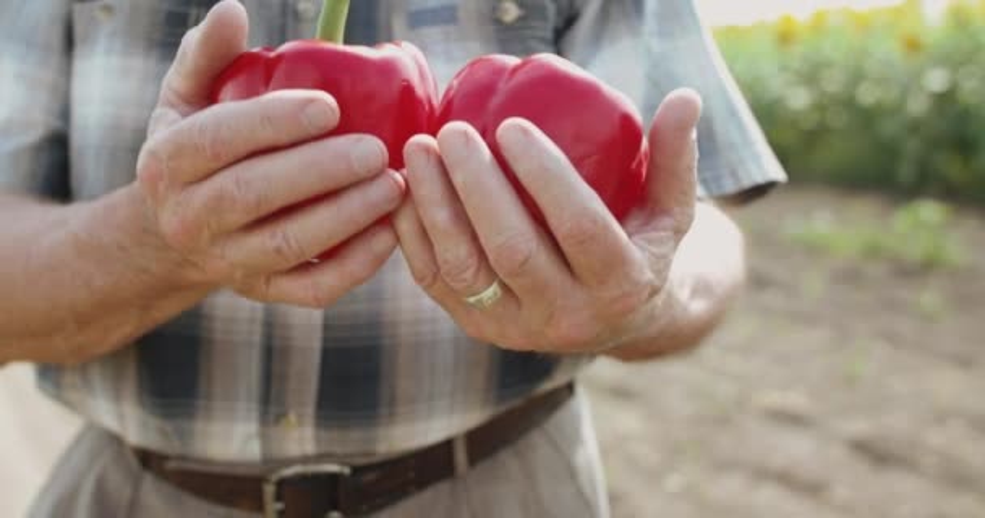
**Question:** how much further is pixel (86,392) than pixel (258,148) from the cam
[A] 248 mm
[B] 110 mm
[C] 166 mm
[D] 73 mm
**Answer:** A

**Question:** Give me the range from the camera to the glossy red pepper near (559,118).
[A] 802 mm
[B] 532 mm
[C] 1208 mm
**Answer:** A

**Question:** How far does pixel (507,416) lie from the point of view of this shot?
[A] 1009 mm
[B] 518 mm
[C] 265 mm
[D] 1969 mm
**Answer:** A

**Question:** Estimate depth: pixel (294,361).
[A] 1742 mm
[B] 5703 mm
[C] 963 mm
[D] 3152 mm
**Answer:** C

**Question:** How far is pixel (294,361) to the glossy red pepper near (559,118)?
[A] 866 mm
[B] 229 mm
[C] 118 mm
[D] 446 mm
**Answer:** B

